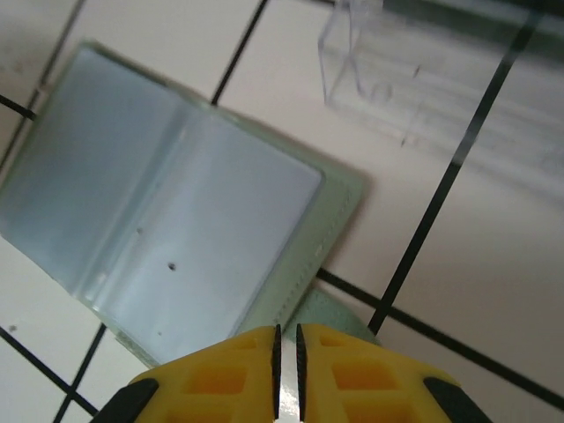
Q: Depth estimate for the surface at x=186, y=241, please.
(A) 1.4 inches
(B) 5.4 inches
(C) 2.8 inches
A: B
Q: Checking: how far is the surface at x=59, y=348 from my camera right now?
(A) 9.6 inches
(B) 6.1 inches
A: B
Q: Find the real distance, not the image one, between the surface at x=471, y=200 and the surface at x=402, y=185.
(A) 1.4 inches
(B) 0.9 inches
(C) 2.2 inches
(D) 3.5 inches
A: B
